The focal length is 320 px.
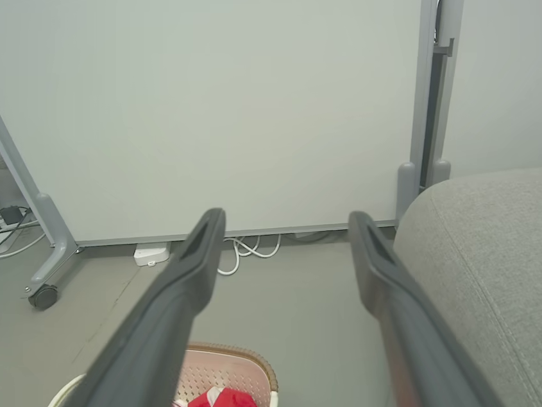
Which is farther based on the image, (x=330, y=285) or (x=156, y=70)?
(x=330, y=285)

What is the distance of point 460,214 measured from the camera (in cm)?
36.2

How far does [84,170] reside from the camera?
0.822 metres

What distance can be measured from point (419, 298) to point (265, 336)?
652 mm

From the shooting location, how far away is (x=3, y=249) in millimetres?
1131

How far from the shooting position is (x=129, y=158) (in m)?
0.790

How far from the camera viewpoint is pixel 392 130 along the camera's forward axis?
2.258ft

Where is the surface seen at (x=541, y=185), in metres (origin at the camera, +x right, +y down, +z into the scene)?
(0.334, -0.022, 0.361)

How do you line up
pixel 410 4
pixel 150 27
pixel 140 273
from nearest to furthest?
1. pixel 410 4
2. pixel 150 27
3. pixel 140 273

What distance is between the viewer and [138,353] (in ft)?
0.207

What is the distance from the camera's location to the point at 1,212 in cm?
124.1

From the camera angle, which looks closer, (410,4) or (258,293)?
(410,4)

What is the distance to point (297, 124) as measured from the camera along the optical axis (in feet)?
2.309

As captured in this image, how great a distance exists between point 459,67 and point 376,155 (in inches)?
9.58

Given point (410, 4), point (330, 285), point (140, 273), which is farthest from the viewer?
point (140, 273)

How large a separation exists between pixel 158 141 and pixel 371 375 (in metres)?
0.672

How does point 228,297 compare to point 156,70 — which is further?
point 228,297

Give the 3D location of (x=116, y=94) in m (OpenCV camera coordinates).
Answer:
(-0.344, -0.242, 0.712)

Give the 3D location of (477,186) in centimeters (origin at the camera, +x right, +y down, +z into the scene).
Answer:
(27.3, -2.3, 39.7)

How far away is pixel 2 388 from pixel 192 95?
2.393 ft

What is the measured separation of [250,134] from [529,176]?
0.530m

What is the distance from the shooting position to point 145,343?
6.5 centimetres

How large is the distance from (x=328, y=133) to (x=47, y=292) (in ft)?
2.691
